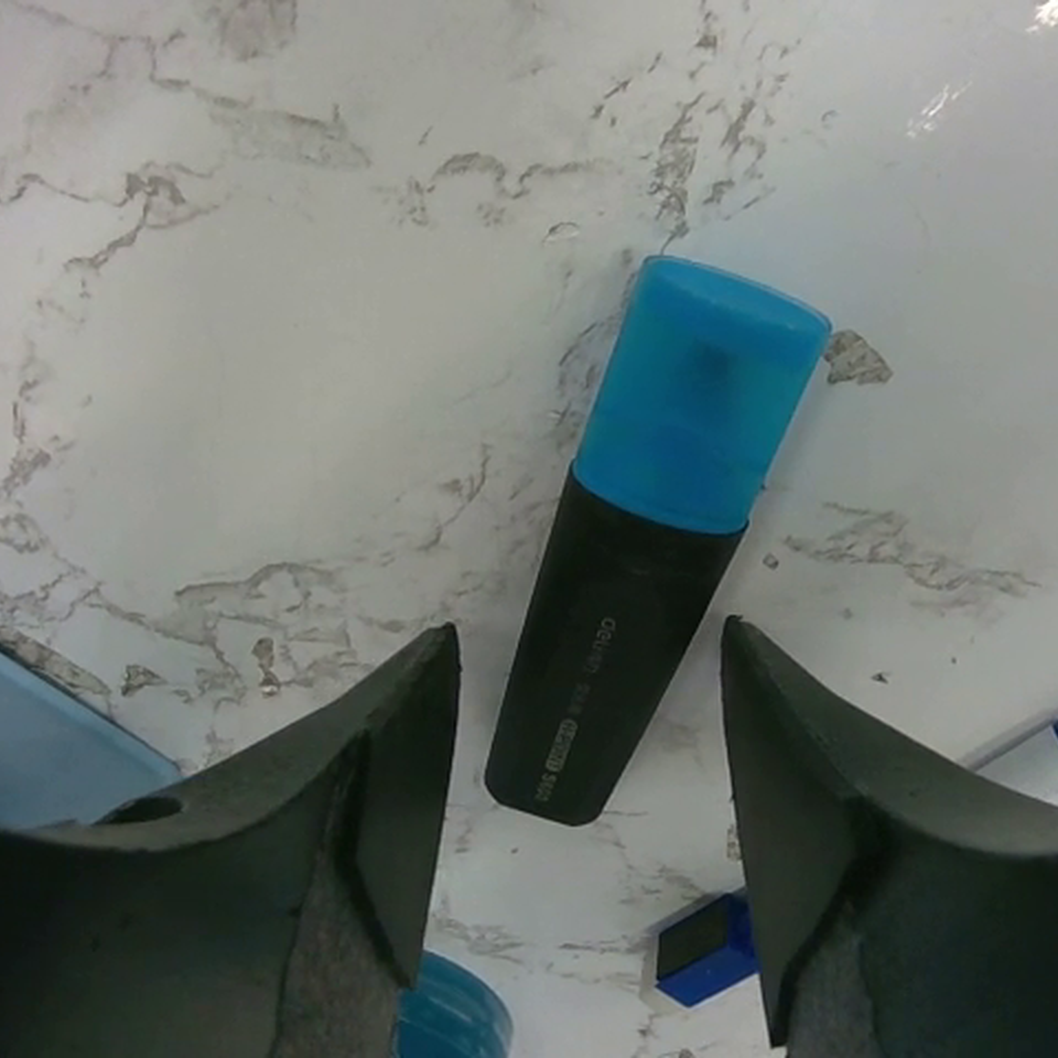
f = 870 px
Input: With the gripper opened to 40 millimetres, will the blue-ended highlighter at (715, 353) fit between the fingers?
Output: yep
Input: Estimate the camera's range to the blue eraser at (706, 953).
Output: roughly 180 millimetres
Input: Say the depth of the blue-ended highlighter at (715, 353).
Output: roughly 110 millimetres
